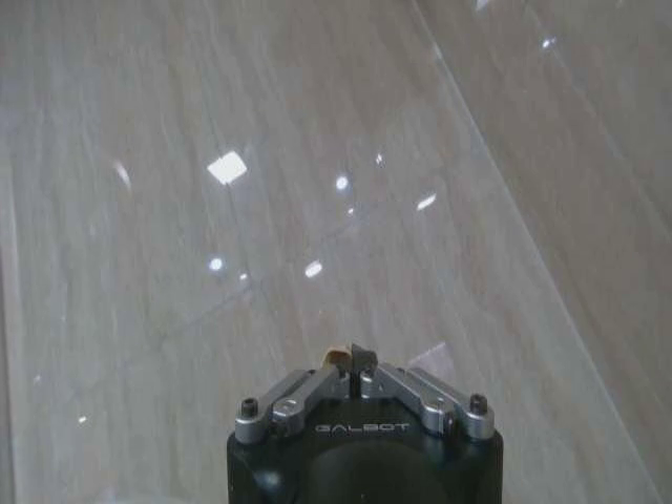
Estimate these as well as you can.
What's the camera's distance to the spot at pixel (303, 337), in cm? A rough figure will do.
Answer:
63
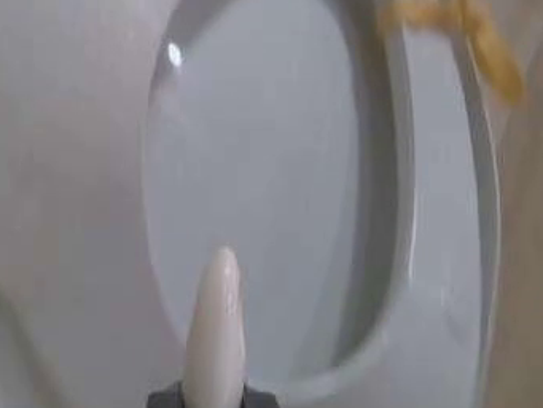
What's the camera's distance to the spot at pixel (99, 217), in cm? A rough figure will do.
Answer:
27
